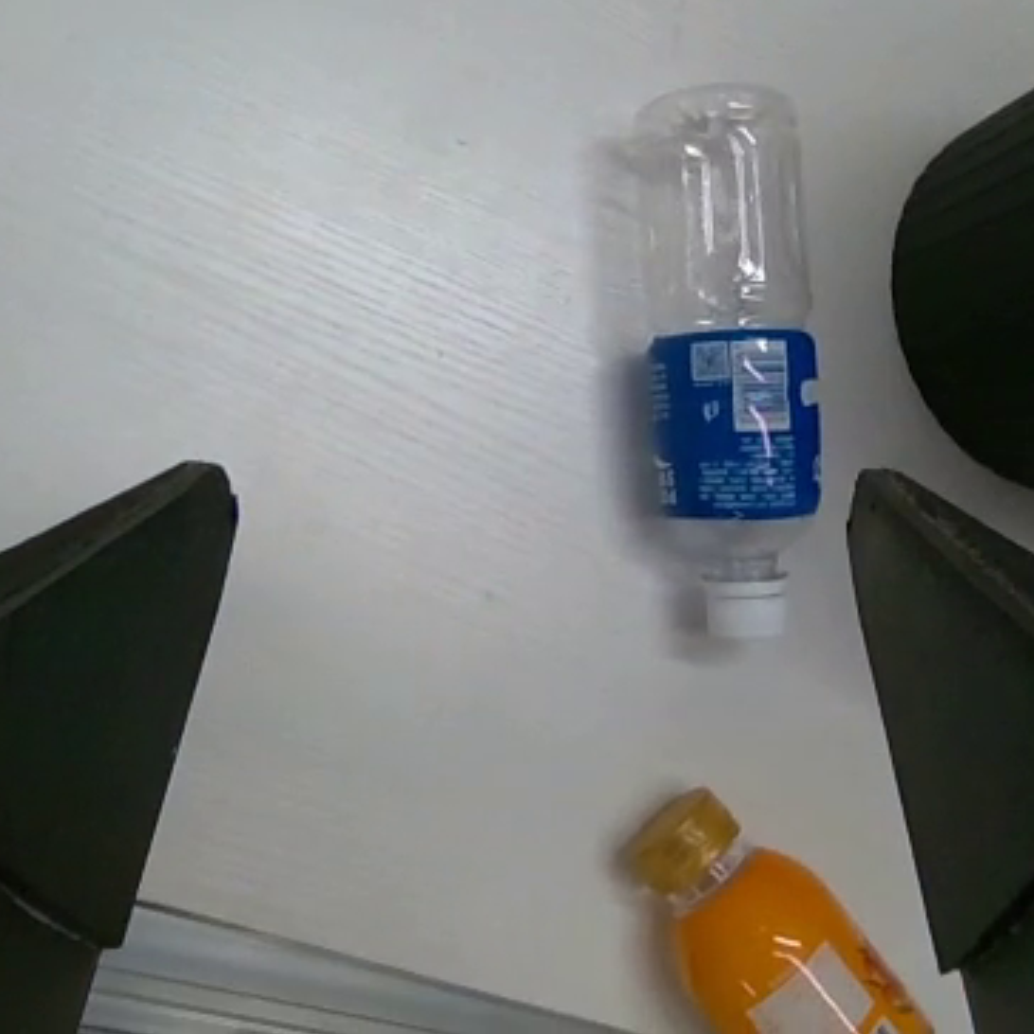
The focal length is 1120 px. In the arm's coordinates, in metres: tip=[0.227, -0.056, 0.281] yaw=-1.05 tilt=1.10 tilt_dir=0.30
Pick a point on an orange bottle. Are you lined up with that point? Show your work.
Orange bottle: pixel (776, 964)
Where the gripper would land if lowered vertically: (265, 534)
Gap right in the picture: about 0.167 m
Gap up in the picture: about -0.144 m
Picture right, in the arm's axes = (cos(yaw), sin(yaw)) = (cos(-1.05), sin(-1.05)) = (0.498, -0.867)
Picture up, in the arm's axes = (-sin(yaw), cos(yaw)) = (0.867, 0.498)
Move = gap right * picture right + gap up * picture up = 0.167 * (0.498, -0.867) + (-0.144) * (0.867, 0.498) = (-0.042, -0.217) m
Goal = tip + move = (0.227, -0.056) + (-0.042, -0.217) = (0.185, -0.273) m
Distance to move = sqrt((-0.042)^2 + (-0.217)^2) = 0.221 m
Lined up (within 0.02 m)? 0.221 >= 0.02, so no
